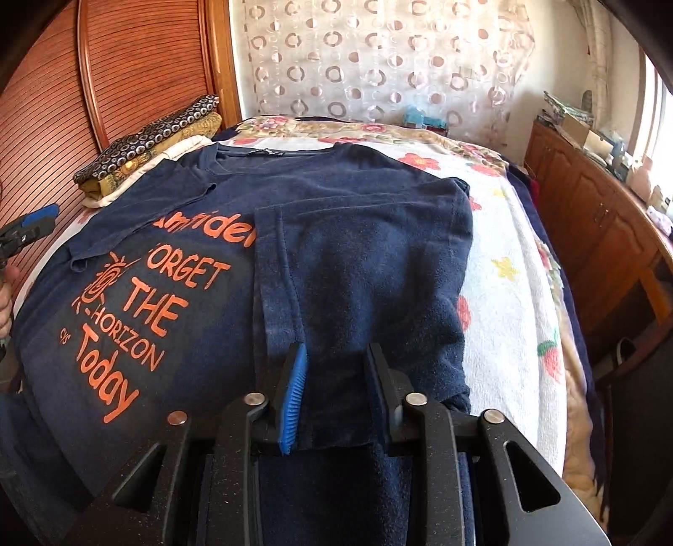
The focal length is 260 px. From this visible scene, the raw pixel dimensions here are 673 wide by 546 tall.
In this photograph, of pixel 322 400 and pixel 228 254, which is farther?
pixel 228 254

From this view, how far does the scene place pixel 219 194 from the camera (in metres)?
0.230

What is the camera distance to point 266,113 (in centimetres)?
184.7

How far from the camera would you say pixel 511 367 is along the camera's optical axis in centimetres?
11.5

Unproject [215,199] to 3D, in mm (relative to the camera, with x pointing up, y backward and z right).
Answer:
(85, -225, -117)

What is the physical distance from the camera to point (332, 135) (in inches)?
42.22

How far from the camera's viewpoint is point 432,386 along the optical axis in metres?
0.106

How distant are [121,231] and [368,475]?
0.975 ft

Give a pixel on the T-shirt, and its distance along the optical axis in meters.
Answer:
(370,252), 0.157 meters

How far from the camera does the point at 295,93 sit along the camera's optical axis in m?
1.664

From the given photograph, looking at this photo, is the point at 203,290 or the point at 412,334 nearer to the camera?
the point at 412,334

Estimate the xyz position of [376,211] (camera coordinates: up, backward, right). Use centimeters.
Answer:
(5.5, -18.5, 3.0)

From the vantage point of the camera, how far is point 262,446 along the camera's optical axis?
0.205 ft

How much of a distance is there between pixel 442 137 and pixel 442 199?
1.234 meters

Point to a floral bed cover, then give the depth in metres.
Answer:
(505, 273), 0.159 metres

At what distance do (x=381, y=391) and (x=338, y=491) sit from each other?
5.6cm

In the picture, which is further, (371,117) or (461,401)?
(371,117)

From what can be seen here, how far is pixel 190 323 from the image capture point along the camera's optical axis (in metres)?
0.138

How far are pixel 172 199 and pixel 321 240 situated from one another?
0.642 ft
